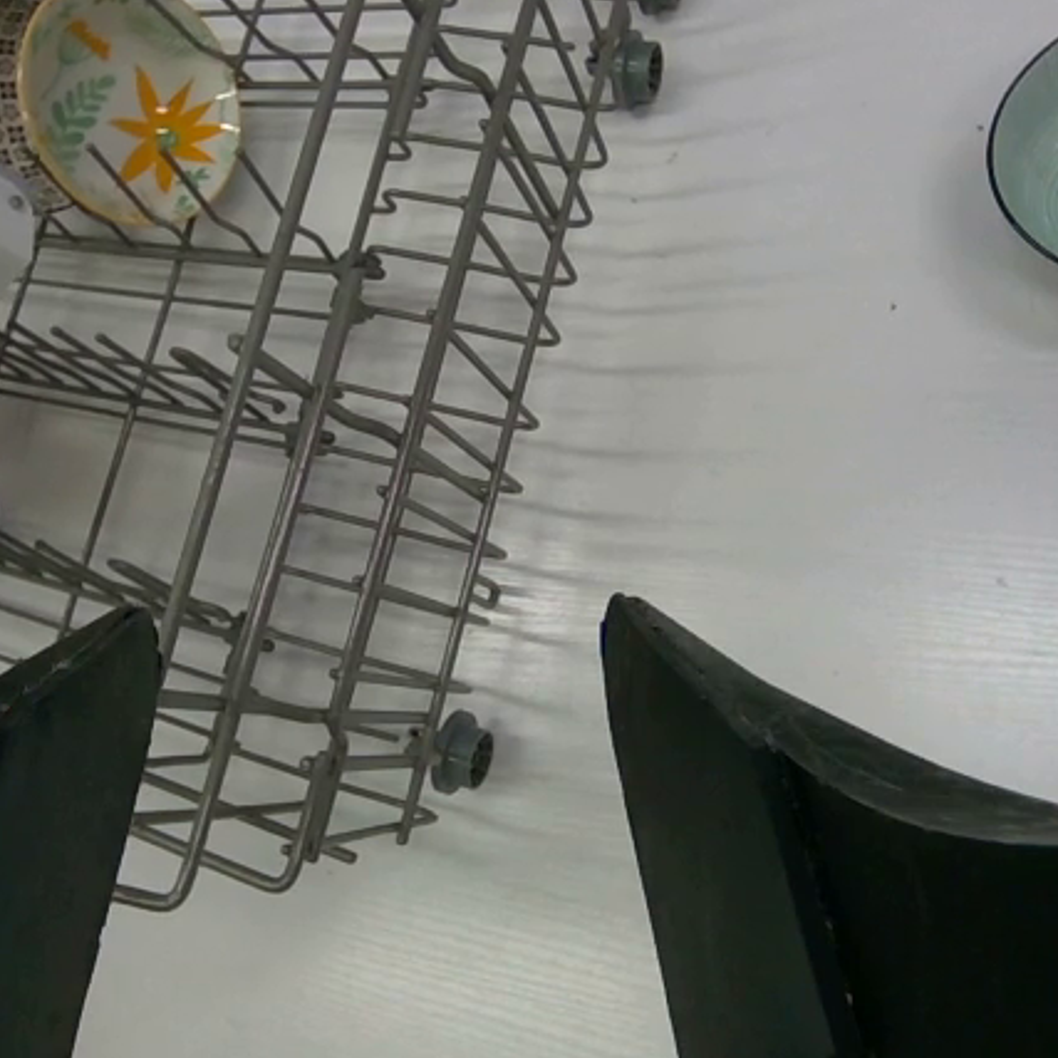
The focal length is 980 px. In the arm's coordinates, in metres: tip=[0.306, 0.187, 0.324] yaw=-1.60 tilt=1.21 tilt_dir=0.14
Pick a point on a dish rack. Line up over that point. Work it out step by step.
Dish rack: at (286, 377)
Spot straight below the gripper: (689, 729)
Error right in the image ≈ -0.062 m
Error up in the image ≈ 0.081 m
Image right, in the arm's axes = (cos(yaw), sin(yaw)) = (cos(-1.60), sin(-1.60)) = (-0.029, -1.000)
Image up, in the arm's axes = (-sin(yaw), cos(yaw)) = (1.000, -0.029)
Move = error right × image right + error up × image up = -0.062 × (-0.029, -1.000) + 0.081 × (1.000, -0.029) = (0.083, 0.060) m
Target = tip + move = (0.306, 0.187) + (0.083, 0.060) = (0.389, 0.247) m
Distance to move = √(0.083² + 0.060²) = 0.102 m
Already lined up (within 0.02 m)? 0.102 ≥ 0.02, so no
